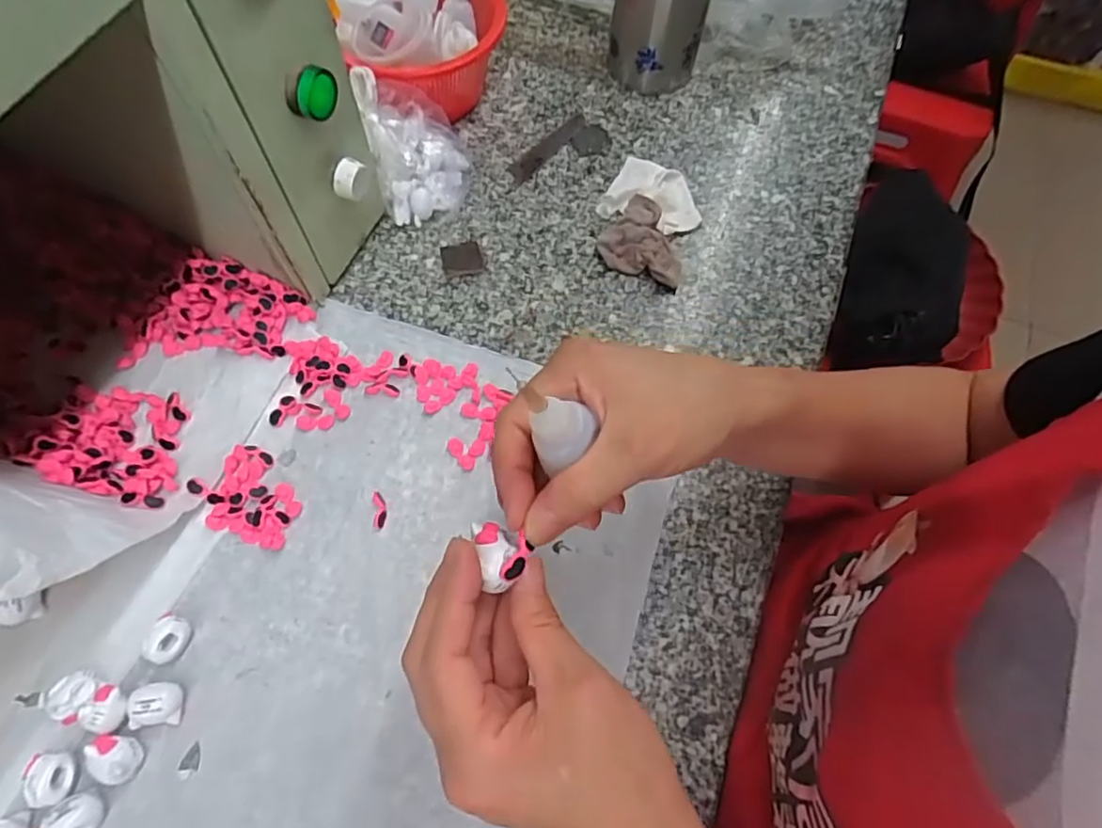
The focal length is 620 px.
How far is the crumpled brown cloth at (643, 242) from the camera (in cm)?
47.7
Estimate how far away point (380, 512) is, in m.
0.390
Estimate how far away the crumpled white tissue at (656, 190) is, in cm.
50.3
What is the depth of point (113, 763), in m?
0.316
